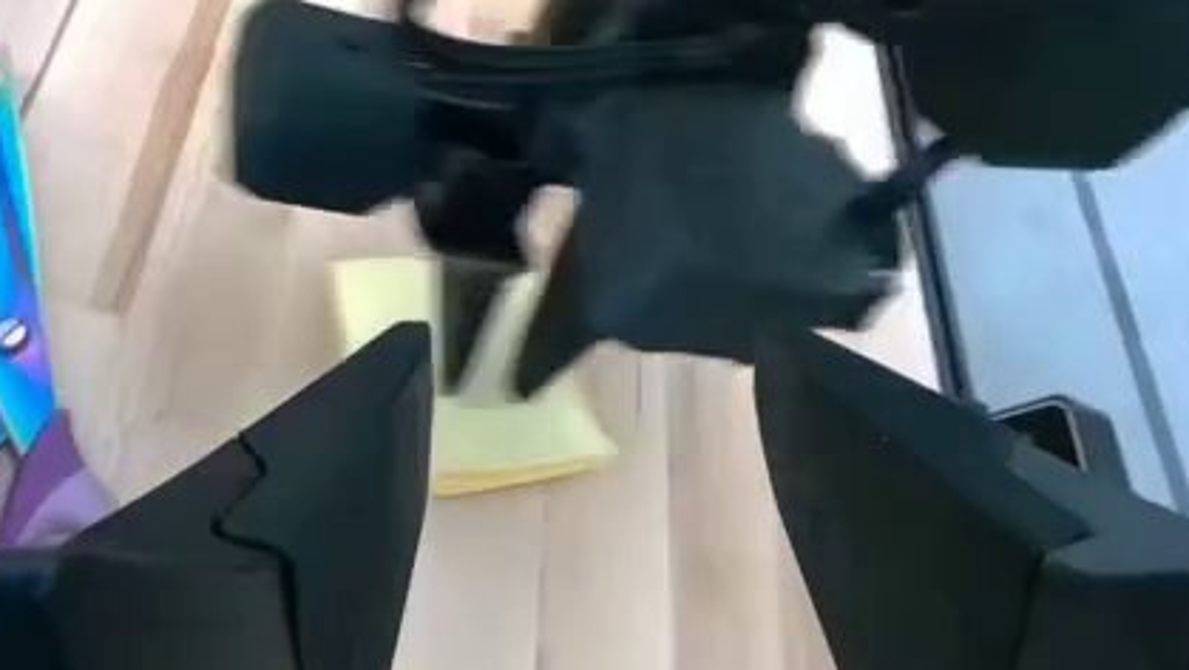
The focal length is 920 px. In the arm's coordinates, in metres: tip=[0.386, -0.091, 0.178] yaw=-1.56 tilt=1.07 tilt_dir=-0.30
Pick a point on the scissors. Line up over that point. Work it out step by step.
Scissors: at (61, 501)
Spot straight below the gripper: (237, 633)
Offset right in the picture ≈ -0.049 m
Offset up in the picture ≈ 0.025 m
Picture right, in the arm's axes = (cos(yaw), sin(yaw)) = (cos(-1.56), sin(-1.56)) = (0.011, -1.000)
Picture up, in the arm's axes = (-sin(yaw), cos(yaw)) = (1.000, 0.011)
Move = offset right * picture right + offset up * picture up = -0.049 * (0.011, -1.000) + 0.025 * (1.000, 0.011) = (0.024, 0.049) m
Target = tip + move = (0.386, -0.091) + (0.024, 0.049) = (0.410, -0.042) m
Distance to move = sqrt(0.024^2 + 0.049^2) = 0.055 m
Lined up already (within 0.02 m)? 0.055 >= 0.02, so no
